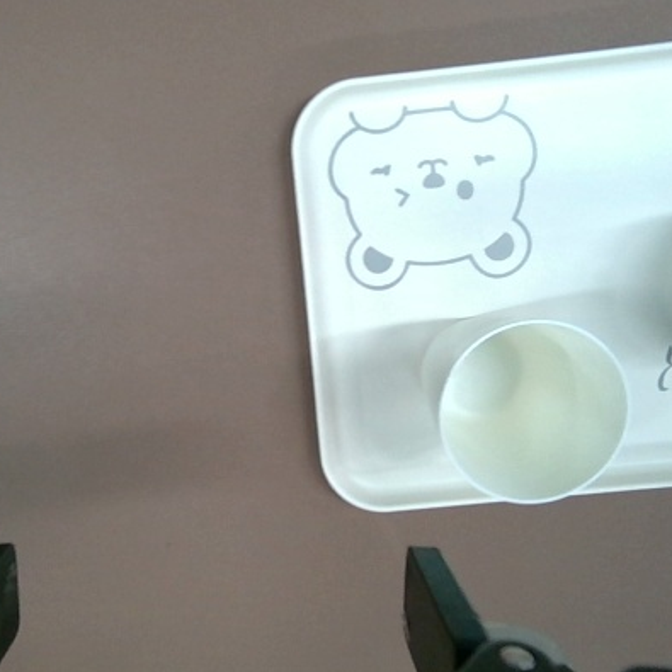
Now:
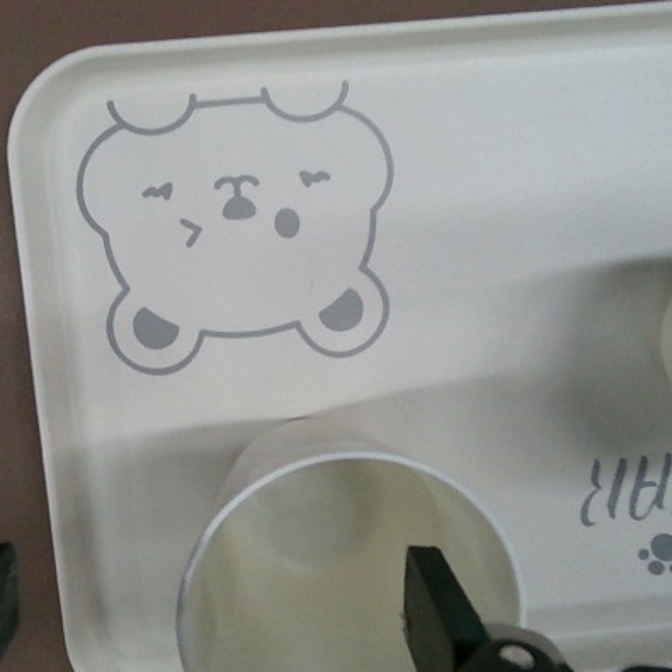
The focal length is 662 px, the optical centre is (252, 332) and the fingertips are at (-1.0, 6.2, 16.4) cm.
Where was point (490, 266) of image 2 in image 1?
[601, 216]
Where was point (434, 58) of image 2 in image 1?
[567, 77]
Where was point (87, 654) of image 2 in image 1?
[333, 468]
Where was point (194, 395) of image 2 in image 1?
[402, 303]
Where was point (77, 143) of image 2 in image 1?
[329, 140]
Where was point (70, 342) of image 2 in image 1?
[323, 269]
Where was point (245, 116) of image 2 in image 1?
[439, 119]
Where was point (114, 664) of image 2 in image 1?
[347, 476]
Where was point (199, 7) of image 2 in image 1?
[409, 47]
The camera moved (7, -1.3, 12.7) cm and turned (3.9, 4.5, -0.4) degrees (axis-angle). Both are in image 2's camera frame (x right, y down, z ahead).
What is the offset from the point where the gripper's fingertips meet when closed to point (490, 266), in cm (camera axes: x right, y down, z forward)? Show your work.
Same point in image 1: (601, 216)
Lens distortion: small
Without the rotation = (601, 216) rotated by (-3.9, -4.5, 0.4) degrees = (535, 268)
Parallax in x = 535 − 490 = 45 px
Pixels from centre = 535 − 252 = 283 px
Depth = (focal length × move right − pixels from centre × move ahead) / parallax = (662 × 7 − 283 × 12.7) / 45 = (4634 − 3594.1) / 45 = 1039.9 / 45 = 23.1 cm
Right of the camera = (x − centre x) × depth / focal length = (490 − 252) × 23.1 / 662 = 8.3 cm
Down from the camera = (y − centre y) × depth / focal length = (266 − 332) × 23.1 / 662 = -2.3 cm
From the fingertips = (right, down, depth) − fingertips = (8.3, -2.3, 23.1) − (-1.0, 6.2, 16.4) = (9.3, -8.5, 6.7) cm
Between the fingers? no
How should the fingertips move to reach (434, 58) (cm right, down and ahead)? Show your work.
Same point in image 1: (567, 77)
Lens distortion: small
Without the rotation = (567, 77) rotated by (-3.9, -4.5, 0.4) degrees = (501, 137)
Parallax in y = 137 − 58 = 79 px
Pixels from centre = 137 − 332 = -195 px
Depth = (focal length × move down − pixels from centre × move ahead) / parallax = (662 × (-1.3) − (-195) × 12.7) / 79 = (-860.6 − (-2476.5)) / 79 = 1615.9 / 79 = 20.5 cm
Right of the camera = (x − centre x) × depth / focal length = (434 − 252) × 20.5 / 662 = 5.6 cm
Down from the camera = (y − centre y) × depth / focal length = (58 − 332) × 20.5 / 662 = -8.5 cm
From the fingertips = (right, down, depth) − fingertips = (5.6, -8.5, 20.5) − (-1.0, 6.2, 16.4) = (6.6, -14.7, 4.1) cm
Between the fingers? no
